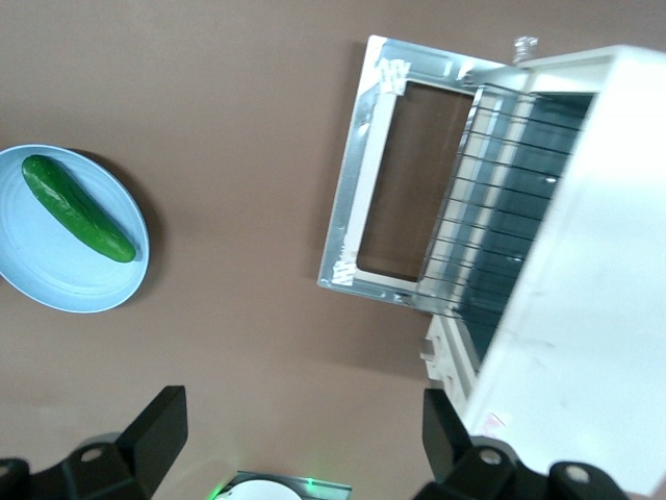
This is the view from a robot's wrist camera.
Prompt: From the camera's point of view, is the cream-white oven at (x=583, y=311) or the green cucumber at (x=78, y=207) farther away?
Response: The green cucumber is the farther one.

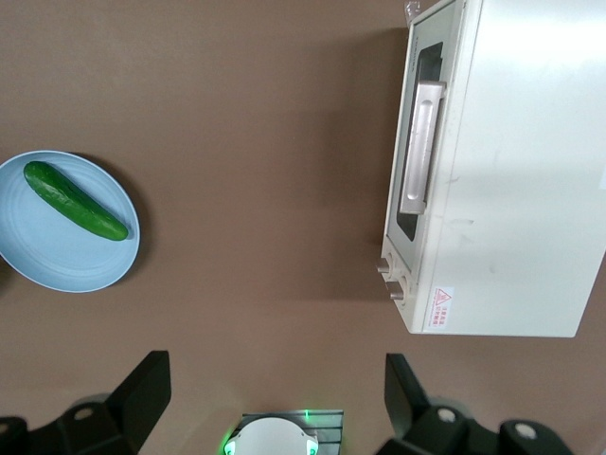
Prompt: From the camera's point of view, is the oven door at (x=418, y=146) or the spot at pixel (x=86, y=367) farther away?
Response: The spot at pixel (x=86, y=367) is the farther one.

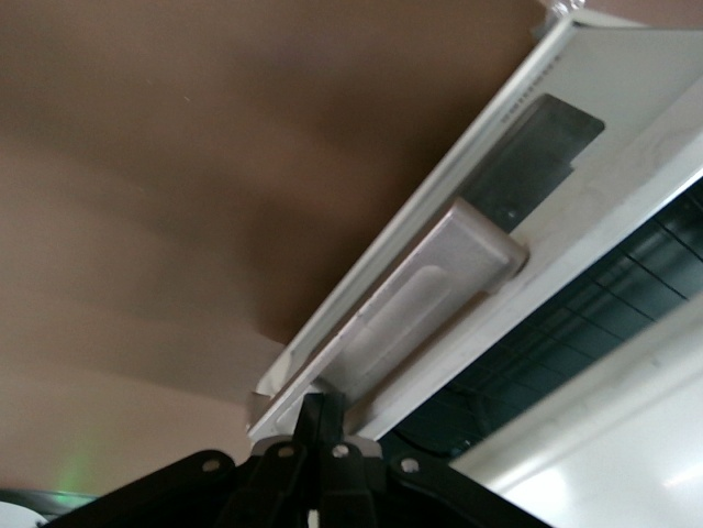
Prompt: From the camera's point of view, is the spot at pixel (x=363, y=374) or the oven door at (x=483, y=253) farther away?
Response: The spot at pixel (x=363, y=374) is the farther one.

